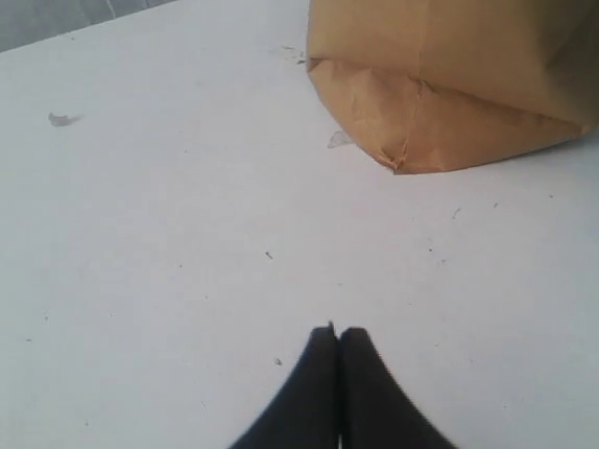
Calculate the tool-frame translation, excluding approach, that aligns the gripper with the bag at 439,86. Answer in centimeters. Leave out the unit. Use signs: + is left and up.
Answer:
(-6.5, 4.1)
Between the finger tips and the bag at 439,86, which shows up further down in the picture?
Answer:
the finger tips
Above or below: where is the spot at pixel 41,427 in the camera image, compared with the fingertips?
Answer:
below
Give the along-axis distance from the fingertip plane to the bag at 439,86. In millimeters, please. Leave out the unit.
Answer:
233
